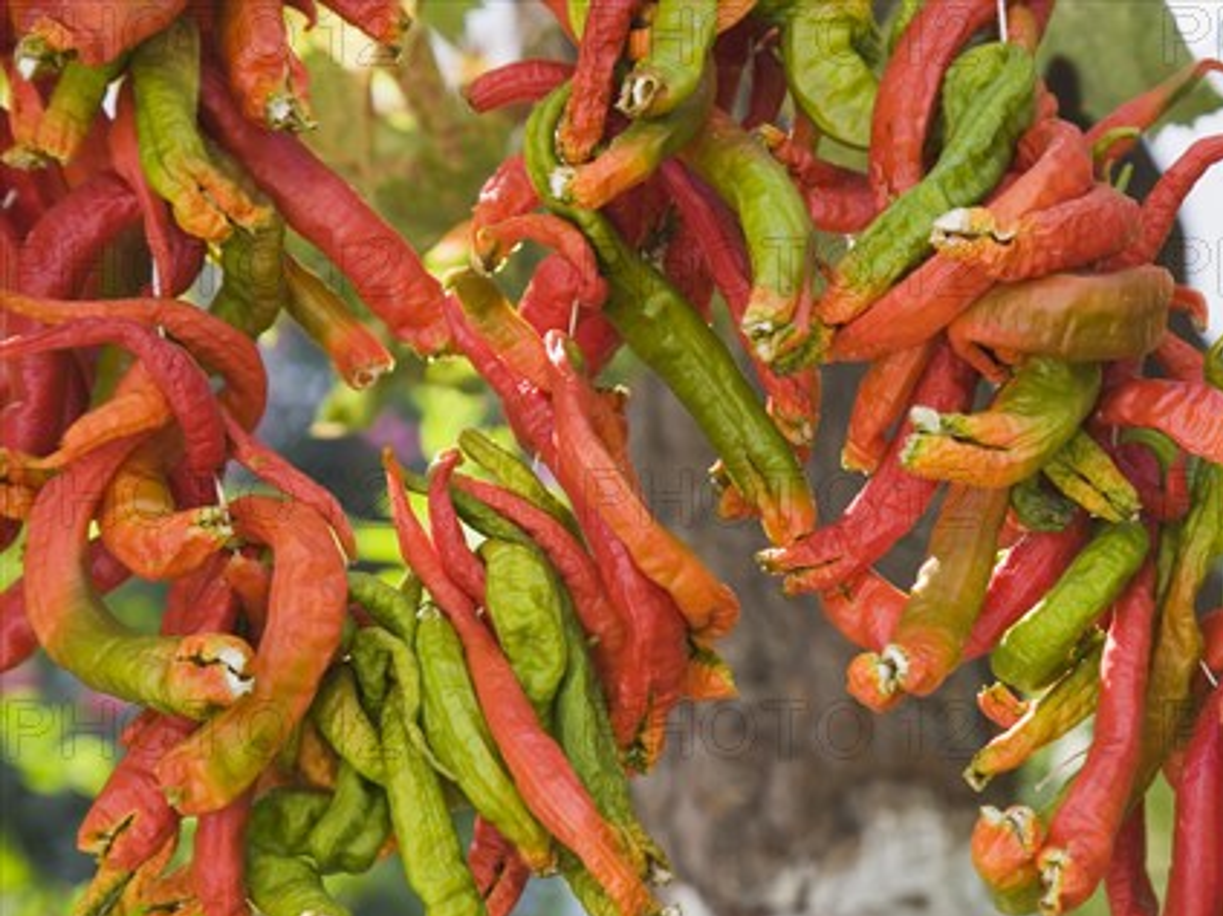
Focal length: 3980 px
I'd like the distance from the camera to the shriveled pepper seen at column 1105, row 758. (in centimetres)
95.2 centimetres
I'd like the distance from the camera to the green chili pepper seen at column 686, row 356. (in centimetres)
97.5 centimetres
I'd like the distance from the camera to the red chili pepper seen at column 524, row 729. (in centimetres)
93.5 centimetres
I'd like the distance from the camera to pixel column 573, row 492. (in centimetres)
95.6 centimetres
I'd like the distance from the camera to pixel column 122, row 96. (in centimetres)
95.7 centimetres
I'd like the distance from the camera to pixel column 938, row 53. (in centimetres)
95.8 centimetres
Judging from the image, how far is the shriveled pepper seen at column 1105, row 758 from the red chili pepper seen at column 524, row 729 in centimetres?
13.9 centimetres
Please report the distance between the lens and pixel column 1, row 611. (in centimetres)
95.5 centimetres
